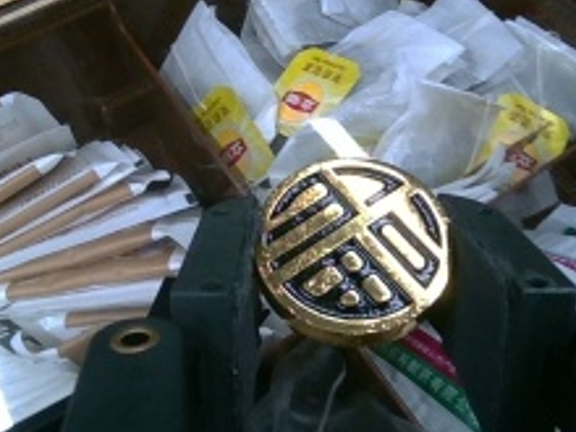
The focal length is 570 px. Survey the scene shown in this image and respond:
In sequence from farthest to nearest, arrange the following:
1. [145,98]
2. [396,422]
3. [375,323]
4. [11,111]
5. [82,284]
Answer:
1. [145,98]
2. [11,111]
3. [82,284]
4. [396,422]
5. [375,323]

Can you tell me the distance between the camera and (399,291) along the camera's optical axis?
0.088 metres

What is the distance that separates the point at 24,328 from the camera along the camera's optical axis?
13.5 cm

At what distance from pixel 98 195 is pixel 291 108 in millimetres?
65

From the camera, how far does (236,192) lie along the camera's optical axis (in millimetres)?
155

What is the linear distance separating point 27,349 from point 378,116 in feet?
0.358

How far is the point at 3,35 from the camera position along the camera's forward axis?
0.572 feet

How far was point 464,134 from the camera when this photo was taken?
16.5 centimetres

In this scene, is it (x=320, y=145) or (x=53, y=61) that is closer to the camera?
(x=320, y=145)

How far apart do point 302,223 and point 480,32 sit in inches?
4.96

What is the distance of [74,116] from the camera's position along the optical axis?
0.198 m

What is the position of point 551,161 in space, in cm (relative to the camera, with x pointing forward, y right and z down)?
(16.3, 7.6, -1.6)

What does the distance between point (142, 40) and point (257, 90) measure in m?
0.047

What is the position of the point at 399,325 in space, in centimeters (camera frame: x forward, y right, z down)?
(8.4, 1.7, 1.6)

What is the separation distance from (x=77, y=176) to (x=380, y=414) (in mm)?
114

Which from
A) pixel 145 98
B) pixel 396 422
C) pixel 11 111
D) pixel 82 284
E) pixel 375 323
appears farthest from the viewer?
pixel 145 98

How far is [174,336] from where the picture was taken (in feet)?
0.224

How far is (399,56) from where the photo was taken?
17.4cm

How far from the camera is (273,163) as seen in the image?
0.529 feet

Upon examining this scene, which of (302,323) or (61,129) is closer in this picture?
(302,323)

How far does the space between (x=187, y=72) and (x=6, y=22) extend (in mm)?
57

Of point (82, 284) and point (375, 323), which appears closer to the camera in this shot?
point (375, 323)

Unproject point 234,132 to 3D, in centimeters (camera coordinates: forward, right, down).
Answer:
(17.8, -1.7, -2.6)
